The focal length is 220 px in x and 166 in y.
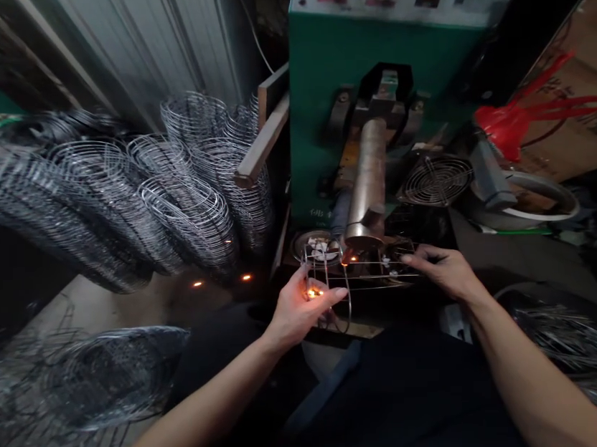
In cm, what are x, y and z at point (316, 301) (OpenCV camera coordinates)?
(2.5, 14.0, 30.2)

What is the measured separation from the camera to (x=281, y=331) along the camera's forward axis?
278 mm

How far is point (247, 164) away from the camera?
0.366 metres

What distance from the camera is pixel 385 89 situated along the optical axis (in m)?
0.336

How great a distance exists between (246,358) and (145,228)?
640 millimetres

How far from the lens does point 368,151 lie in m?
0.316

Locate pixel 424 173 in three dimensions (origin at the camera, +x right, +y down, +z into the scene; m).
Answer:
(0.276, -0.143, 0.484)

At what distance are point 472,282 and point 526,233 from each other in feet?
2.451

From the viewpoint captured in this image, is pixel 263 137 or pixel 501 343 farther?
pixel 263 137

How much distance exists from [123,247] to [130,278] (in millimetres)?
218

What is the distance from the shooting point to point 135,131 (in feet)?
4.239

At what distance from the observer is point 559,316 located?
534mm

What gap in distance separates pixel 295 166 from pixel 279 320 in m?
0.500

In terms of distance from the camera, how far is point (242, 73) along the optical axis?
93.0 centimetres

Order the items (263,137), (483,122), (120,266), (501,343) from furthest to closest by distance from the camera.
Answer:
(120,266), (483,122), (263,137), (501,343)

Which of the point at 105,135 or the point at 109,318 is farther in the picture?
the point at 105,135

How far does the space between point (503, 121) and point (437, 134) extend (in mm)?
138

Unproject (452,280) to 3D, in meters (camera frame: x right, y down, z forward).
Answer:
(0.219, 0.108, 0.310)

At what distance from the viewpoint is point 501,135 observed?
45.2 centimetres

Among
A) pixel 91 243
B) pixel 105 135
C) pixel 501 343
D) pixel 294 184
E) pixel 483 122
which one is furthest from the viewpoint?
pixel 105 135

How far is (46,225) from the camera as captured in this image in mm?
607

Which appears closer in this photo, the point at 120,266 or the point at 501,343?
the point at 501,343

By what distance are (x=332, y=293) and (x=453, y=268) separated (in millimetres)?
183
